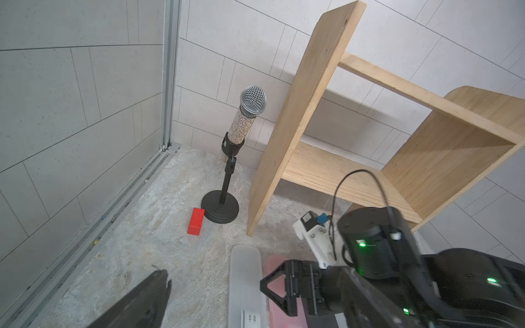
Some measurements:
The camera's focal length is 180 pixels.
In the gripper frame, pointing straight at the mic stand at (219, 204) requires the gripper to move down.
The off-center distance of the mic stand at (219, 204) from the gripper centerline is 9.8 cm to the left.
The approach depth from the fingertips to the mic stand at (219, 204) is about 35.5 cm.
